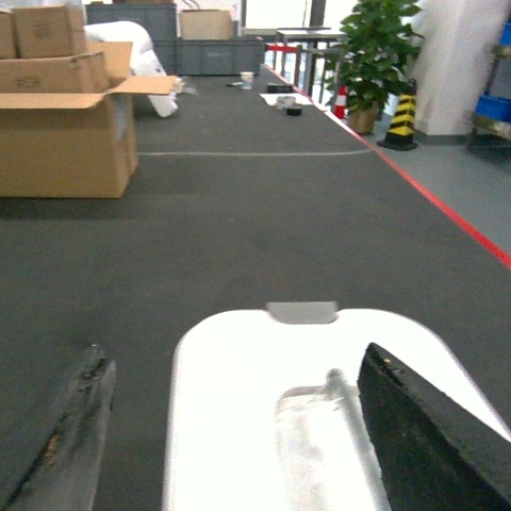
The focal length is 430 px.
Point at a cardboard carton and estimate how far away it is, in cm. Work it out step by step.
Position in the image: (49, 31)
Endpoints: (16, 33), (83, 29)
Size in the image = √((83 − 16)² + (33 − 29)²) = 67 px
Actual size ≈ 14.4 cm
Distance = focal length × actual size / size in the image = 430 × 14.4 / 67 = 92.4 cm
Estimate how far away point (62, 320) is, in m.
0.660
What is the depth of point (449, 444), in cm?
6.9
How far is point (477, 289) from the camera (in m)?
0.724
